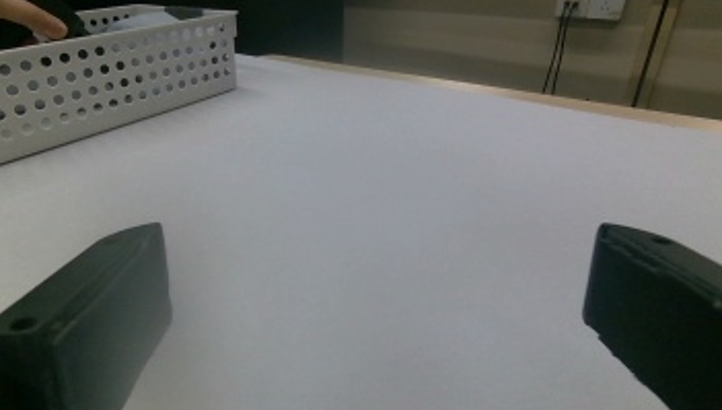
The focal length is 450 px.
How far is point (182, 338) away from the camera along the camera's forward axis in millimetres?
190

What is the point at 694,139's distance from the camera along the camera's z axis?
0.36 metres

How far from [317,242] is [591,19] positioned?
1382mm

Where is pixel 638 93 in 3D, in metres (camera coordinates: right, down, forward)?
(0.808, -0.324, 1.346)

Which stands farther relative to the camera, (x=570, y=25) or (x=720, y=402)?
(x=570, y=25)

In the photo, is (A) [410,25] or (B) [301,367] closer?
(B) [301,367]

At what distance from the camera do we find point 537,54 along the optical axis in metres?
1.44

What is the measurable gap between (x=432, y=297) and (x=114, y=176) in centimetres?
25.5

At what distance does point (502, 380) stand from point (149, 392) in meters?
0.14

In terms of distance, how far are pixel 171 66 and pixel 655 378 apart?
460mm

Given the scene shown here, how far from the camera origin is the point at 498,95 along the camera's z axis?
1.532 ft

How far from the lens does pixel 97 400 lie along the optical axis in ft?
0.20

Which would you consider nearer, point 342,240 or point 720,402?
point 720,402

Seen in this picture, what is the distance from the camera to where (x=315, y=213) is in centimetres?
27.7

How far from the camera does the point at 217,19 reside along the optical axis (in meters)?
0.46

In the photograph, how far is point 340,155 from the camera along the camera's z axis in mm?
350

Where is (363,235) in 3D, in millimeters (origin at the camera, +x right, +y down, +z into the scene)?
(1, 18, 256)
